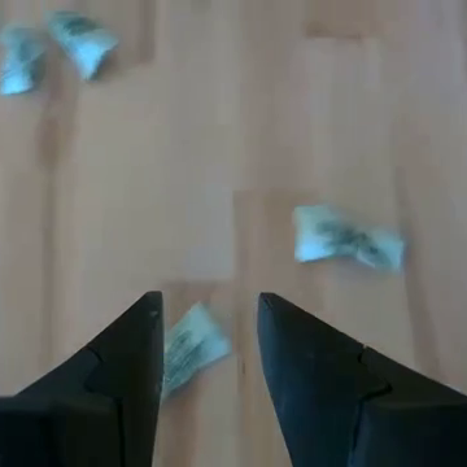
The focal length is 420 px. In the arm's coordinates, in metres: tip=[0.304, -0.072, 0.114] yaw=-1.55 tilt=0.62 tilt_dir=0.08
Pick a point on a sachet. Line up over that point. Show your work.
Sachet: at (193, 349)
Going straight down, the gripper lands at: (203, 331)
Offset right in the image: about -0.005 m
Offset up in the image: about -0.009 m
Image right, in the arm's axes = (cos(yaw), sin(yaw)) = (cos(-1.55), sin(-1.55)) = (0.021, -1.000)
Image up, in the arm's axes = (-sin(yaw), cos(yaw)) = (1.000, 0.021)
Move = offset right * image right + offset up * image up = -0.005 * (0.021, -1.000) + (-0.009) * (1.000, 0.021) = (-0.009, 0.005) m
Target = tip + move = (0.304, -0.072) + (-0.009, 0.005) = (0.295, -0.067) m
Distance to move = sqrt((-0.009)^2 + 0.005^2) = 0.010 m
Lined up before the move (within 0.02 m)? 0.010 < 0.02, so yes
